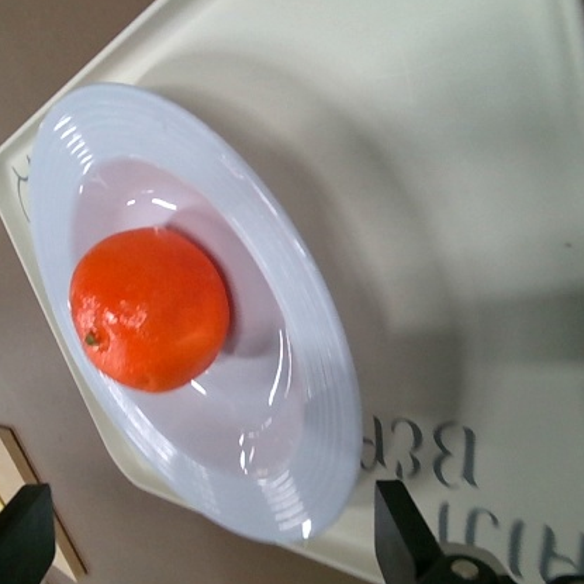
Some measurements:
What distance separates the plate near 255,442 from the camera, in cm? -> 27.0 cm.
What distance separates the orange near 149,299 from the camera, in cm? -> 21.4 cm.
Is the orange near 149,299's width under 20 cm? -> Yes.
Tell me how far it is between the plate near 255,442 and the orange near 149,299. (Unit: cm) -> 10.0 cm.
